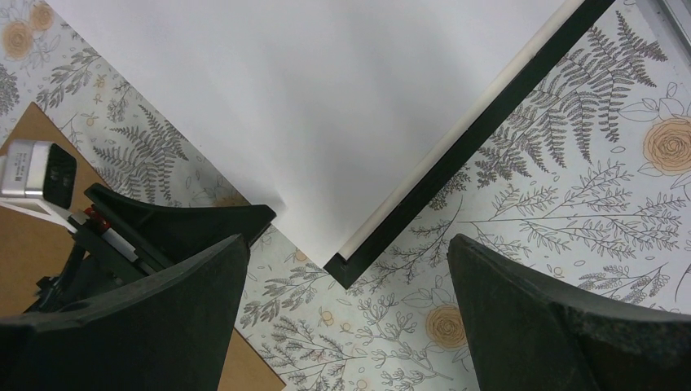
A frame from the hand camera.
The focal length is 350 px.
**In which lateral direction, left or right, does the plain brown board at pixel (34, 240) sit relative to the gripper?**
left

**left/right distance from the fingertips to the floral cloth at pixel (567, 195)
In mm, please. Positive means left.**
-170

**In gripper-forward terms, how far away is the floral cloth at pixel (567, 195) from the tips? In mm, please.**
94

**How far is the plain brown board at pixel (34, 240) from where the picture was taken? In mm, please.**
390

